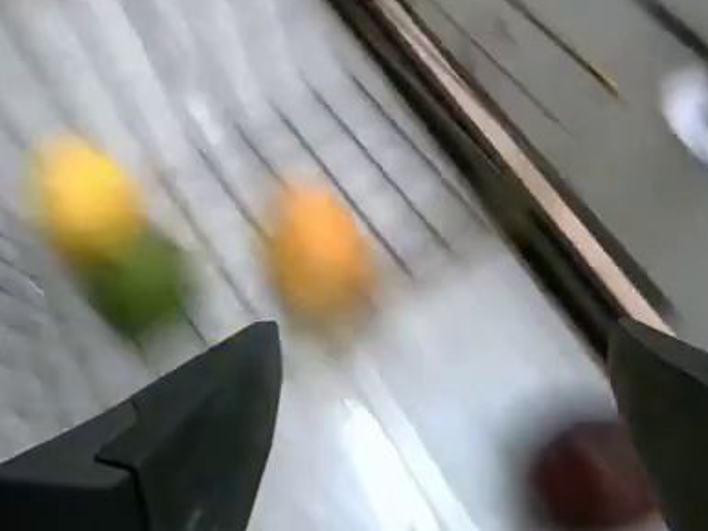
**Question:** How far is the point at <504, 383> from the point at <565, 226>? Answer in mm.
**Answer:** 101 mm.

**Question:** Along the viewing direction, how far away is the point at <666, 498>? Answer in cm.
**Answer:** 8.6 cm.

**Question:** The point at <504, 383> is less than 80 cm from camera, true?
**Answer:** Yes.

